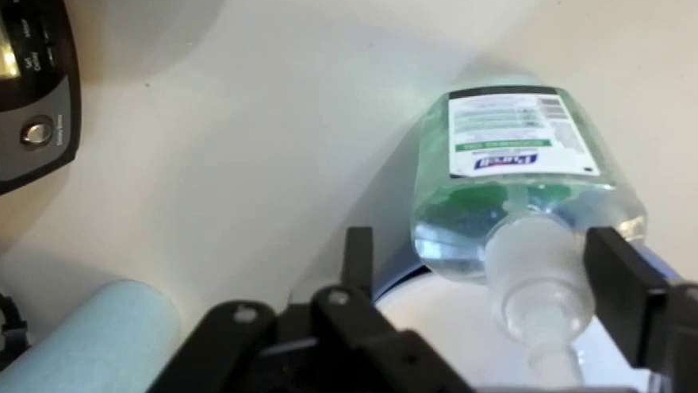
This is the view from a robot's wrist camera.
Pixel (48, 245) is further than the soap bottle seen at (516, 194) by how much?
=> 15.7 centimeters
Which is nearer in depth, pixel (501, 241) or pixel (265, 59)?
=> pixel (501, 241)
Compare the depth of pixel (676, 324) and pixel (650, 63). Which is farther?
=> pixel (650, 63)
how about pixel (617, 59), is it farther than 50 centimeters from the camera
Reply YES or NO.
=> NO
Measure pixel (676, 324) to the soap bottle seen at (516, 194), straight line.
=> 7.7 centimeters
